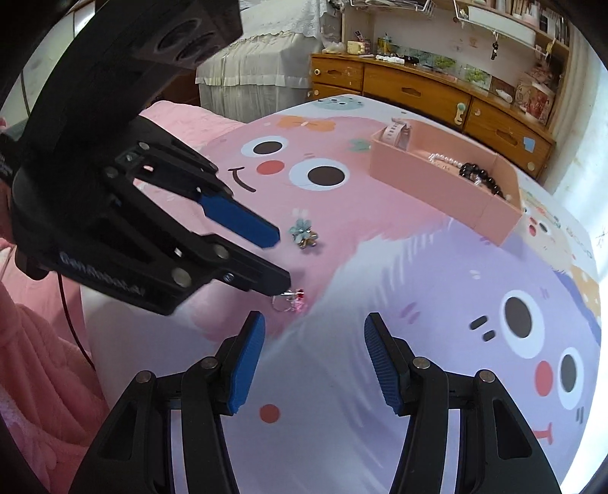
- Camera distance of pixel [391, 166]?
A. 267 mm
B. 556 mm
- A
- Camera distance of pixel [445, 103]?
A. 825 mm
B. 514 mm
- A
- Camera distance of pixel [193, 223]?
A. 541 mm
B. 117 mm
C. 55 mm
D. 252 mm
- D
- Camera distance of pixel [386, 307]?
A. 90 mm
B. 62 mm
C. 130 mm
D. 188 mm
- D
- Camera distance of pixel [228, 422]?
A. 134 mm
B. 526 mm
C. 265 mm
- A
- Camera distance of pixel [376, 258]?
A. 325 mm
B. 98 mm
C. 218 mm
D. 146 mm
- C
